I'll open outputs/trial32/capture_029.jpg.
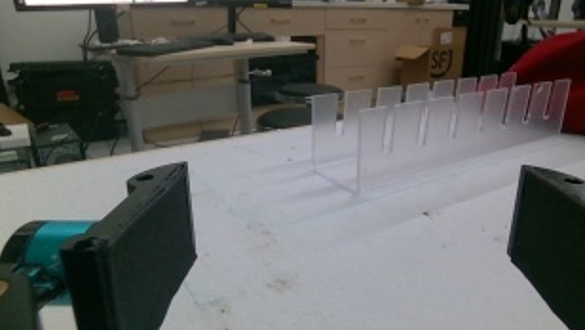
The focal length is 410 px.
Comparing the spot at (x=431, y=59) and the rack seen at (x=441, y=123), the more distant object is the spot at (x=431, y=59).
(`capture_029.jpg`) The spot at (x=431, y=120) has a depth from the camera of 13in.
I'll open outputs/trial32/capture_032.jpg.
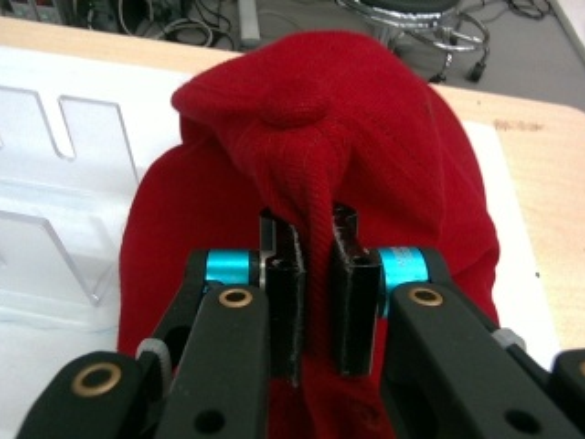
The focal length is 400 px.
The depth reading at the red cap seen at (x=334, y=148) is 4in.
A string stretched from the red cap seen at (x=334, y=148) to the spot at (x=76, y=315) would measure 6in.
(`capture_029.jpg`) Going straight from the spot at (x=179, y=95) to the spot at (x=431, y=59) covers 76in.
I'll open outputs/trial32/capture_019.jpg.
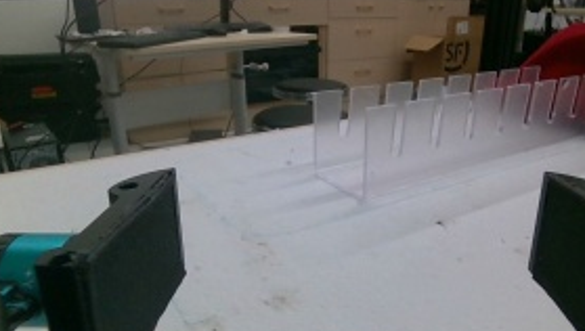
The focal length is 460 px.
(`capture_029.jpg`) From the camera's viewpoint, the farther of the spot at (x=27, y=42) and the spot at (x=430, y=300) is the spot at (x=27, y=42).
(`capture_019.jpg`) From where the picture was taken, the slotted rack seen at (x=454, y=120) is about 14in away.
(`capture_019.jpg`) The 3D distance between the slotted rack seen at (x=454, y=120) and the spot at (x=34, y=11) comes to 117in.
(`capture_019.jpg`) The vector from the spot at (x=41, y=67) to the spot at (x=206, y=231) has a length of 94in.
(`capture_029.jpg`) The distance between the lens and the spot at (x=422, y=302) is 8in.
